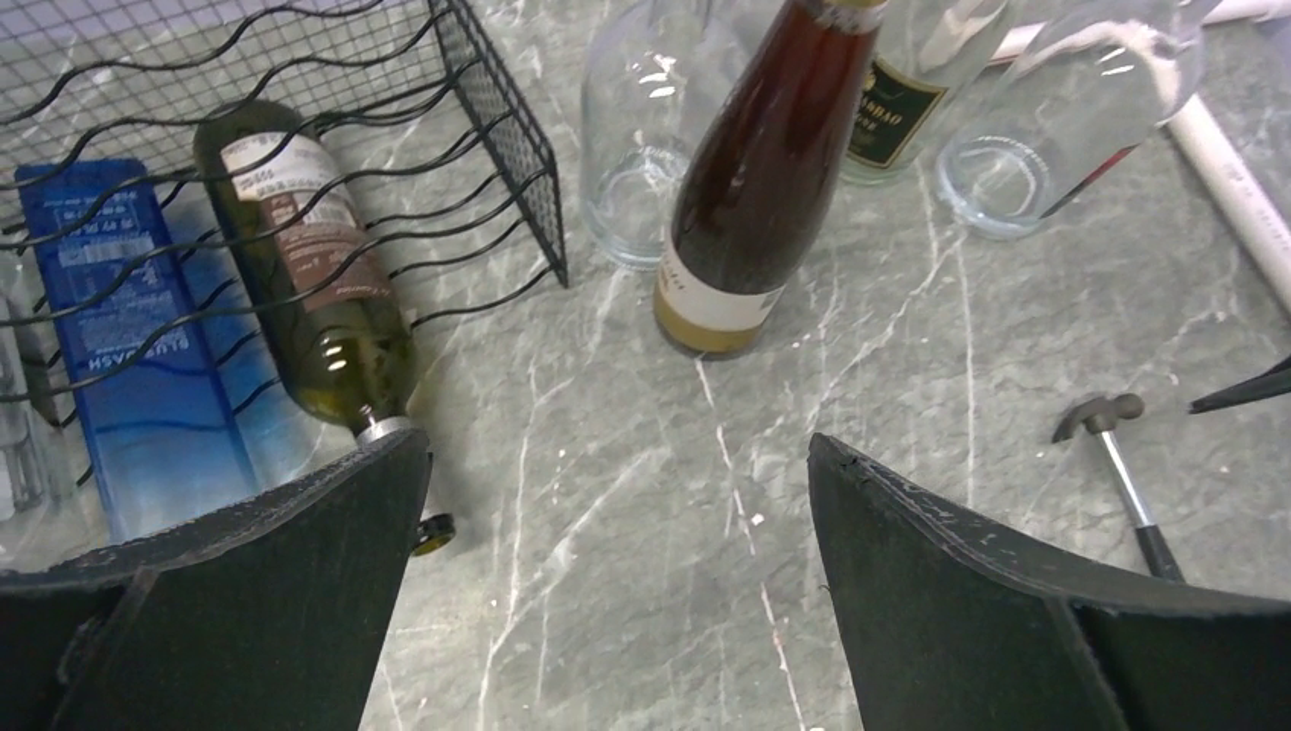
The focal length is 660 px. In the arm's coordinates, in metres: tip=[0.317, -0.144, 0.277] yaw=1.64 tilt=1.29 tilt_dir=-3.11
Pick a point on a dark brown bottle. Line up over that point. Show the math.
Dark brown bottle: pixel (752, 198)
Spot straight below the gripper: (581, 570)
Gap right in the picture: about 0.060 m
Gap up in the picture: about 0.133 m
Picture right, in the arm's axes = (cos(yaw), sin(yaw)) = (cos(1.64), sin(1.64)) = (-0.069, 0.998)
Picture up, in the arm's axes = (-sin(yaw), cos(yaw)) = (-0.998, -0.069)
Move = gap right * picture right + gap up * picture up = 0.060 * (-0.069, 0.998) + 0.133 * (-0.998, -0.069) = (-0.137, 0.051) m
Goal = tip + move = (0.317, -0.144) + (-0.137, 0.051) = (0.180, -0.093) m
Length of the move = sqrt((-0.137)^2 + 0.051^2) = 0.146 m
Already lined up (within 0.02 m)? 0.146 >= 0.02, so no
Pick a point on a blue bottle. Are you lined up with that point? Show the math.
Blue bottle: pixel (128, 328)
Spot straight below the gripper: (581, 570)
Gap right in the picture: about -0.241 m
Gap up in the picture: about 0.106 m
Picture right, in the arm's axes = (cos(yaw), sin(yaw)) = (cos(1.64), sin(1.64)) = (-0.069, 0.998)
Picture up, in the arm's axes = (-sin(yaw), cos(yaw)) = (-0.998, -0.069)
Move = gap right * picture right + gap up * picture up = -0.241 * (-0.069, 0.998) + 0.106 * (-0.998, -0.069) = (-0.089, -0.248) m
Goal = tip + move = (0.317, -0.144) + (-0.089, -0.248) = (0.228, -0.392) m
Length of the move = sqrt((-0.089)^2 + (-0.248)^2) = 0.263 m
Lined up (within 0.02 m)? 0.263 >= 0.02, so no
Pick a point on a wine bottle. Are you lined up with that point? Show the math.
Wine bottle: pixel (311, 290)
Spot straight below the gripper: (581, 570)
Gap right in the picture: about -0.147 m
Gap up in the picture: about 0.124 m
Picture right, in the arm's axes = (cos(yaw), sin(yaw)) = (cos(1.64), sin(1.64)) = (-0.069, 0.998)
Picture up, in the arm's axes = (-sin(yaw), cos(yaw)) = (-0.998, -0.069)
Move = gap right * picture right + gap up * picture up = -0.147 * (-0.069, 0.998) + 0.124 * (-0.998, -0.069) = (-0.114, -0.155) m
Goal = tip + move = (0.317, -0.144) + (-0.114, -0.155) = (0.203, -0.299) m
Length of the move = sqrt((-0.114)^2 + (-0.155)^2) = 0.192 m
Lined up (within 0.02 m)? 0.192 >= 0.02, so no
